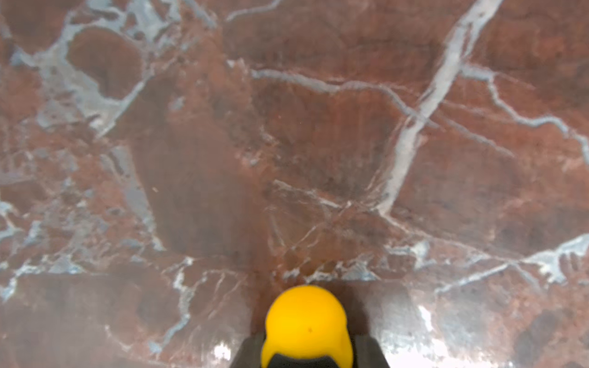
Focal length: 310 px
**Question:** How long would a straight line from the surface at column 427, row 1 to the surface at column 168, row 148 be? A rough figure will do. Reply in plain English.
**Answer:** Somewhere around 3 inches.

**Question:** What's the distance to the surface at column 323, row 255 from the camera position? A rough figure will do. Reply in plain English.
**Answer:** Looks like 4 inches.

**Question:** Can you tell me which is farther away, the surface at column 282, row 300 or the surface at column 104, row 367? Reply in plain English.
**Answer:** The surface at column 104, row 367 is further.

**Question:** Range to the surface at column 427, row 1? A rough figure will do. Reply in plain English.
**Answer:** I'd say 3 inches.

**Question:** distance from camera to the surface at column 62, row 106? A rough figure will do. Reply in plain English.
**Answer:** Approximately 4 inches.

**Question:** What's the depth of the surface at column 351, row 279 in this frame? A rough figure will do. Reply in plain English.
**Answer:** About 4 inches from the camera.

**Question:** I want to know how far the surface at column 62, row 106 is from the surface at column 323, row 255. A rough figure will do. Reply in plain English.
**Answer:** Around 3 inches.

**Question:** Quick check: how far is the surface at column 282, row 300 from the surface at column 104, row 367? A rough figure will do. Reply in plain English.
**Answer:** That's roughly 3 inches.

